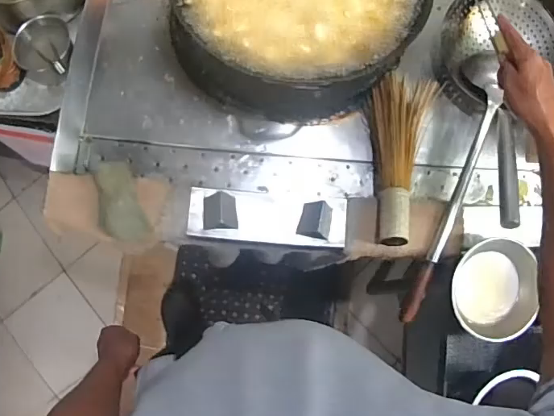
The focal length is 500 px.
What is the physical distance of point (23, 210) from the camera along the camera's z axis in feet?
4.72

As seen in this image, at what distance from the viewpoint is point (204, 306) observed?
1.47 m

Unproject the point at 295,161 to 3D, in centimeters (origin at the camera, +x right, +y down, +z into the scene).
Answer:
(3.2, -8.1, 87.1)

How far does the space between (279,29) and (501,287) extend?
0.58 m

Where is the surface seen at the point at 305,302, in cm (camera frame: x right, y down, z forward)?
(8.5, 28.5, 147.1)

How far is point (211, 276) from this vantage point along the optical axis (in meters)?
1.47

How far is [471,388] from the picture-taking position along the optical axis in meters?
0.80

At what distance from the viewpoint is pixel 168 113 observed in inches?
33.04

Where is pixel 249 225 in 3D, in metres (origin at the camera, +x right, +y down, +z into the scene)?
(-0.044, 0.028, 0.786)

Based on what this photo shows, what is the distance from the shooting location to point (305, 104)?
2.665 ft

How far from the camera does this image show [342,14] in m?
0.70

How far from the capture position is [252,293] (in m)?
1.47

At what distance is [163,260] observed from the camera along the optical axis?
4.780 ft
